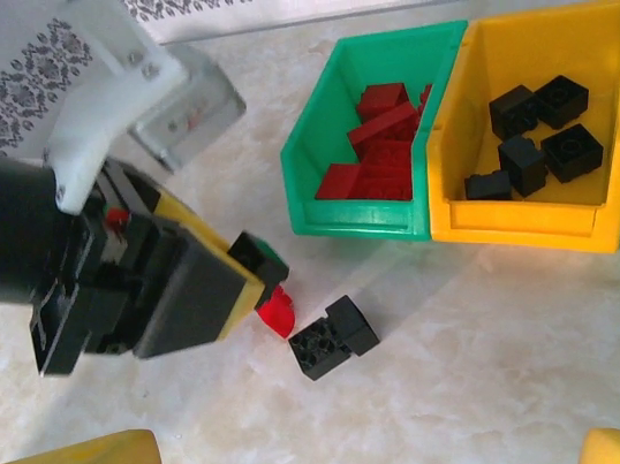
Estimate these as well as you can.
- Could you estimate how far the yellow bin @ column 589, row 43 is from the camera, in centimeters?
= 33.7
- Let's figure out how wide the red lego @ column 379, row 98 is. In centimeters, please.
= 4.7
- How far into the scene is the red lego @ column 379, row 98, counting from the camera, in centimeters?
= 41.9
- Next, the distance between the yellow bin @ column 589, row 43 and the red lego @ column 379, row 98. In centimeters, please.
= 17.6
